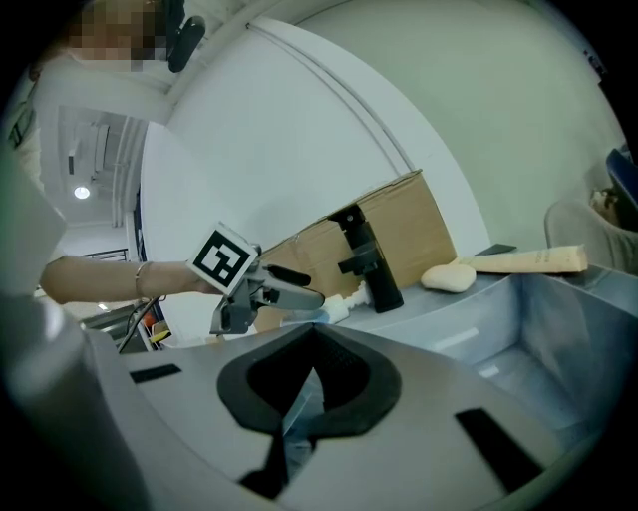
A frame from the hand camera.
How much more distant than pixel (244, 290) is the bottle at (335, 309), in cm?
7.7 centimetres

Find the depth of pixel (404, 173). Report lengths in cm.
27.1 centimetres

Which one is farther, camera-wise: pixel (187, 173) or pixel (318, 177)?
pixel (187, 173)

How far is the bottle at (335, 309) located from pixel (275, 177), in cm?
38.2 centimetres

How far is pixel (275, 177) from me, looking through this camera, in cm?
40.0 centimetres

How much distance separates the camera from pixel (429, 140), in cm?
22.5 centimetres

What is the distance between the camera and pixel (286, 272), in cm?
27.8 centimetres

